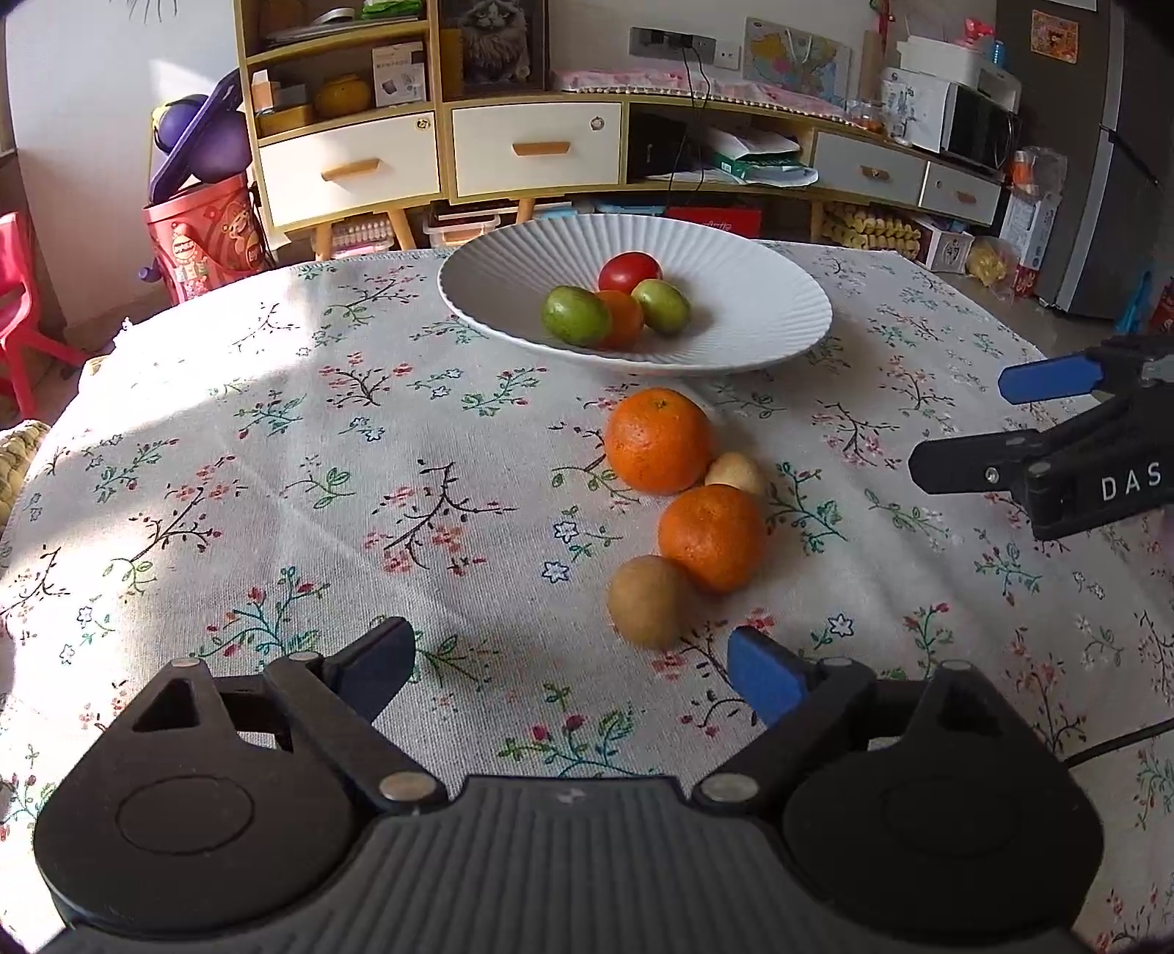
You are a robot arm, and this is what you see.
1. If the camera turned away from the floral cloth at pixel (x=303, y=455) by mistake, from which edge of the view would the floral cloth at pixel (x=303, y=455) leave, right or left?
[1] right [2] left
2
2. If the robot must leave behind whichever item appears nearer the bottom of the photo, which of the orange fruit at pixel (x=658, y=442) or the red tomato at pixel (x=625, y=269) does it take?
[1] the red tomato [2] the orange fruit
1
